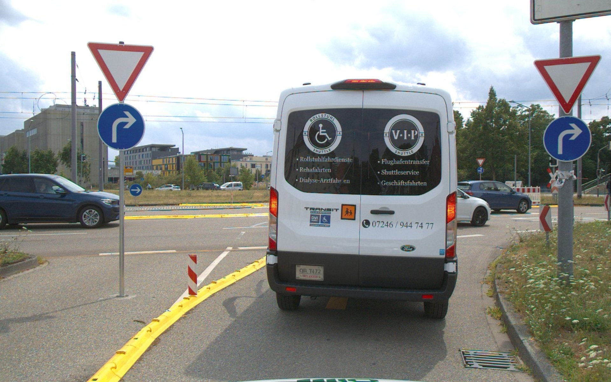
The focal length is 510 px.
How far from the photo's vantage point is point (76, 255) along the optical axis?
10652 millimetres

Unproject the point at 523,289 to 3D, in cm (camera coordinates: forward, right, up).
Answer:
(638, 264, -121)

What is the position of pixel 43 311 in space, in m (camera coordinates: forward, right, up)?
(6.02, -3.13, -1.38)

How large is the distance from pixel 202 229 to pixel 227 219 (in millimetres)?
3326

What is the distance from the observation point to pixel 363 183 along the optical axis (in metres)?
5.11

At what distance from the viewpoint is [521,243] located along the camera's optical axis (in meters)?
11.1

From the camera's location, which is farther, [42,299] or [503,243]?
[503,243]

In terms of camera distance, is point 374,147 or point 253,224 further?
point 253,224

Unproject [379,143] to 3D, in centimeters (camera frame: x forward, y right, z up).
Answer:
(504, 67, 42)

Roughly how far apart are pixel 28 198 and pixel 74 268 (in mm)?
7510

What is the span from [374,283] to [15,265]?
6.43 meters

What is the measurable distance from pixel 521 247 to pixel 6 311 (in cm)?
886

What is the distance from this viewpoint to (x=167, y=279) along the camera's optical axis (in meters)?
7.88

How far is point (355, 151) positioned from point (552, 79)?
142 inches

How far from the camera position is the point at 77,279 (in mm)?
7973

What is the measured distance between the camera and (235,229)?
15674 mm

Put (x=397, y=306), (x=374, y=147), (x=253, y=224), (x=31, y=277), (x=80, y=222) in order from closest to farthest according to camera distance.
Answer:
1. (x=374, y=147)
2. (x=397, y=306)
3. (x=31, y=277)
4. (x=80, y=222)
5. (x=253, y=224)

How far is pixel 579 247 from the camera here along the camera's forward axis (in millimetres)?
10582

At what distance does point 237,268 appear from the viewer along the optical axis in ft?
29.4

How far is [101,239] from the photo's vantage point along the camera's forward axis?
12.9m

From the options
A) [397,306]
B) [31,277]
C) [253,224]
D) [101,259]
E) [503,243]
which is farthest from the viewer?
[253,224]

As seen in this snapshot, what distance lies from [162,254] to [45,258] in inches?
86.7

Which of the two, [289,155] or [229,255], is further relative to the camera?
[229,255]
